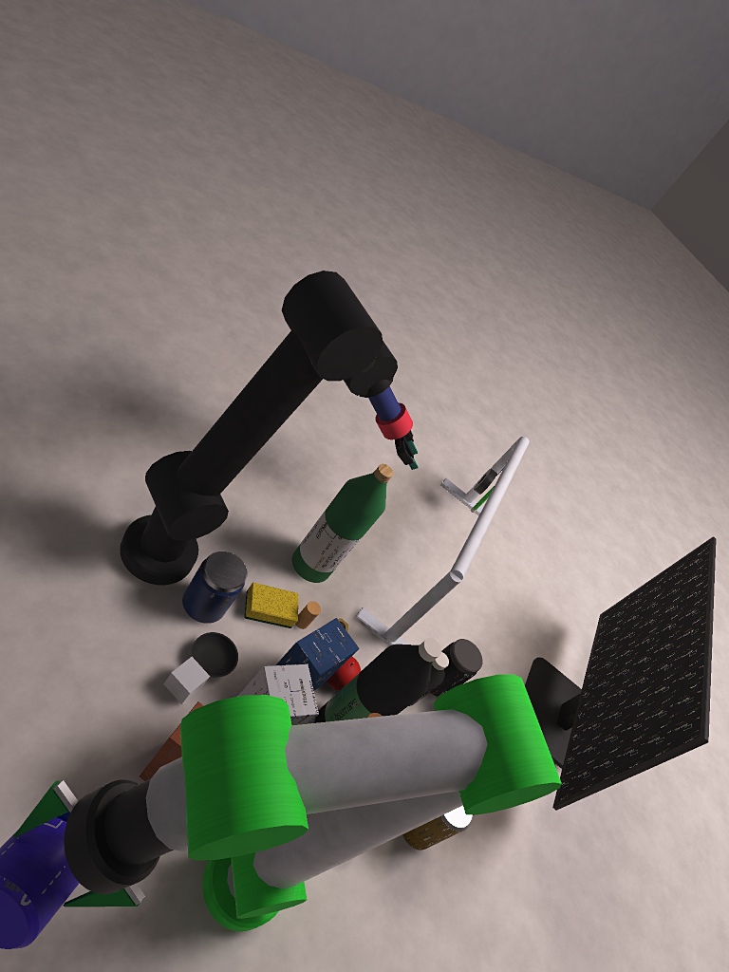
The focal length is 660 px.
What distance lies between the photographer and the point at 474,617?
149.8cm

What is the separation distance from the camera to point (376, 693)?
1.00 meters

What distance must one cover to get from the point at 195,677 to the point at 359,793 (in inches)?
22.89

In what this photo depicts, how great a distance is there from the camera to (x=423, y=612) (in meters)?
1.25

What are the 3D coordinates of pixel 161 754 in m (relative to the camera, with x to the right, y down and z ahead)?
(-0.273, 0.361, 0.892)

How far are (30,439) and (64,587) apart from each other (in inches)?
12.47

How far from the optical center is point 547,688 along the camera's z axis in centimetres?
145.6

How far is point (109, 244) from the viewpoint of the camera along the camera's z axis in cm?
170.3

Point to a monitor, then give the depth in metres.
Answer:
(634, 683), 1.225 metres

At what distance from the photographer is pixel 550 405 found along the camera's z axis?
2350mm

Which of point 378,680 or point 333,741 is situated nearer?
point 333,741

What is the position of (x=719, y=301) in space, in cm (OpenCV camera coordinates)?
(248.7, -129.5, 465.2)

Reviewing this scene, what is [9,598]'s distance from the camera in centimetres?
102.7

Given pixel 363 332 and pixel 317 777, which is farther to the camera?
pixel 363 332

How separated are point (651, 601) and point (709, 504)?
1.29 metres

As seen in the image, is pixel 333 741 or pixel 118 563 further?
pixel 118 563

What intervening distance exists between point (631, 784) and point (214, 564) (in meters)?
1.01

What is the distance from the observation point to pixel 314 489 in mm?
1507
